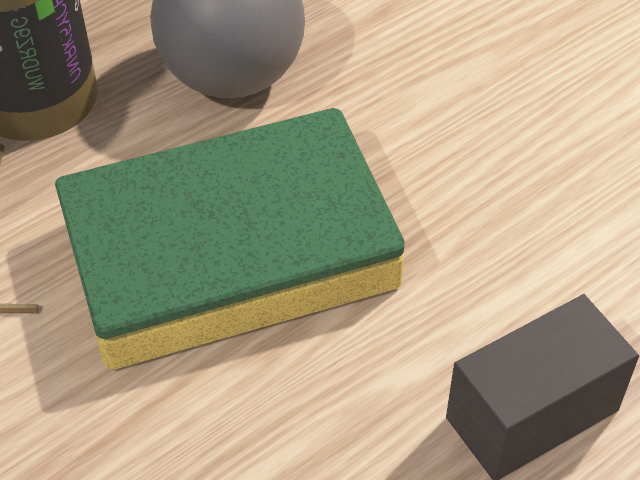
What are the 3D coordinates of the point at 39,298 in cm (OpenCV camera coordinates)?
(-9.4, 2.0, 40.6)

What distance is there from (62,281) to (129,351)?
4.5 centimetres

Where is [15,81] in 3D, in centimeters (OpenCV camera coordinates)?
(-10.7, -5.6, 42.5)

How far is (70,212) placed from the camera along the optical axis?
1.301 ft

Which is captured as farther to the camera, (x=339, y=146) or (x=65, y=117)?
(x=65, y=117)

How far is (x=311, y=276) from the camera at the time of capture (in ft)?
1.256

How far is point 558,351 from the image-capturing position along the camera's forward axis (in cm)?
35.3

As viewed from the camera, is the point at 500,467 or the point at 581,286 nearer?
the point at 500,467

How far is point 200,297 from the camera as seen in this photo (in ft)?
1.232

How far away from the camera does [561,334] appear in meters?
0.357

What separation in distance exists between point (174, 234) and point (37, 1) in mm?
92

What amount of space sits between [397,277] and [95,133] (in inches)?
5.18

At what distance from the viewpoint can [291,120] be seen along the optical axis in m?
0.421

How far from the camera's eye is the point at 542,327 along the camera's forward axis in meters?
0.358

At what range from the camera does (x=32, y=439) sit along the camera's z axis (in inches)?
14.70

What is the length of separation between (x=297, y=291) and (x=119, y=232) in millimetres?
61

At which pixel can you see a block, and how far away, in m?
(539, 386), 0.346 m

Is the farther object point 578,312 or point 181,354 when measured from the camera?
point 181,354
